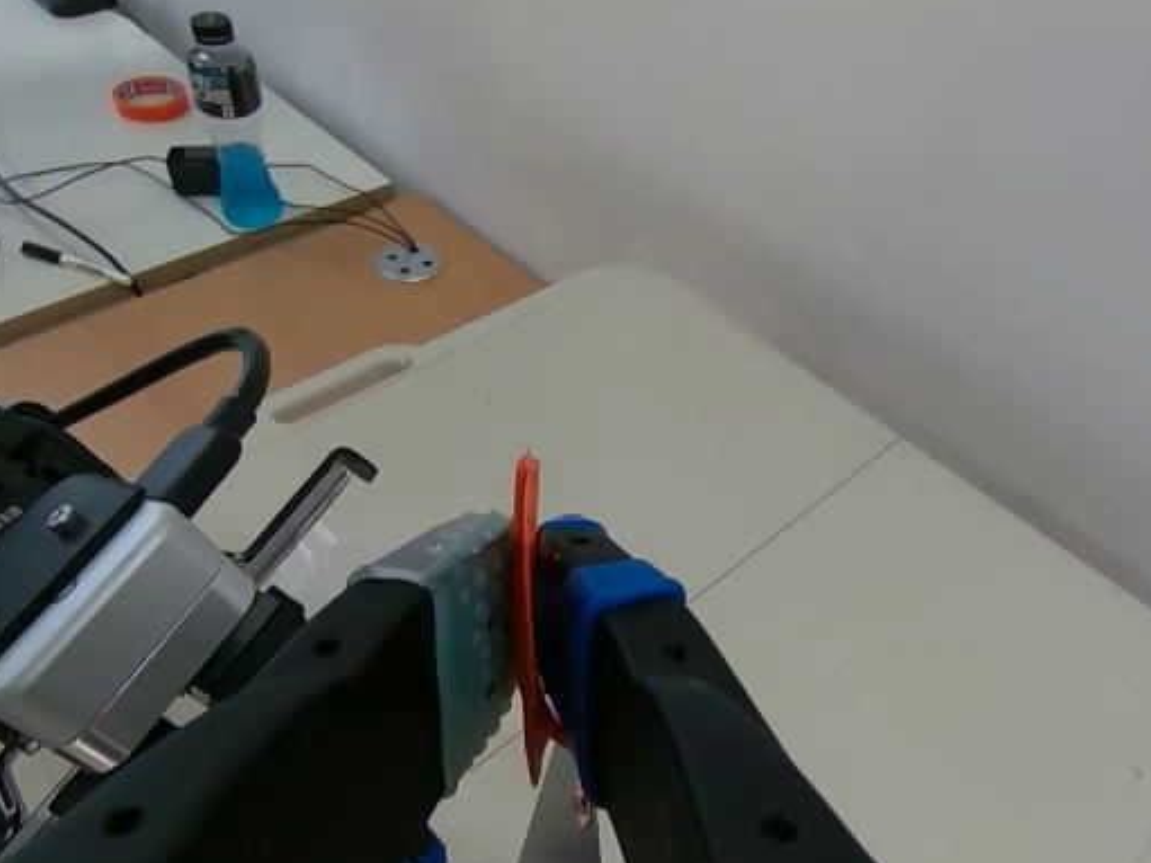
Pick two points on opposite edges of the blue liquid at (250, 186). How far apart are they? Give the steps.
True size ≈ 9.2 cm
Endpoints: (248, 146), (253, 229)
Size in the image = √((253 - 248)² + (229 - 146)²) = 83 px
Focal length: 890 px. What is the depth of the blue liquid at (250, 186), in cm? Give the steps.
Depth = focal length × true size / size in the image = 890 × 9.2 / 83 = 98.7 cm
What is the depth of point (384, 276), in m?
1.02
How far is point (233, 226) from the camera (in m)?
1.04
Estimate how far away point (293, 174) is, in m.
1.12
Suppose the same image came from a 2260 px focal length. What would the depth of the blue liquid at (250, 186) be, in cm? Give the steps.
Depth = focal length × true size / size in the image = 2260 × 9.2 / 83 = 250.5 cm
